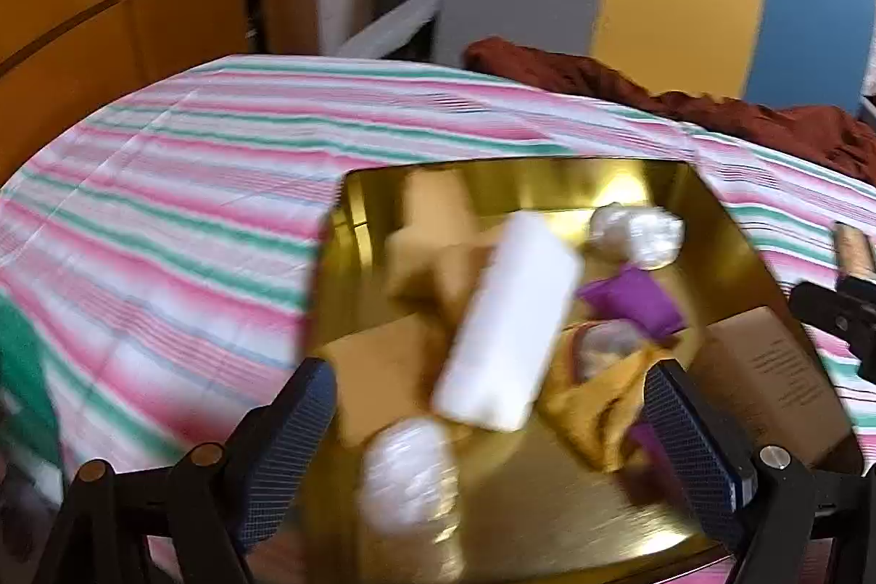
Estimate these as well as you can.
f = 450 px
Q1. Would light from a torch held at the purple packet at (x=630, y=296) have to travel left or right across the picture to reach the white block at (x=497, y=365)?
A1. Left.

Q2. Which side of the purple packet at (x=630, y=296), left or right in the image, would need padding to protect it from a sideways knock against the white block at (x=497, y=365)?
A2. Left.

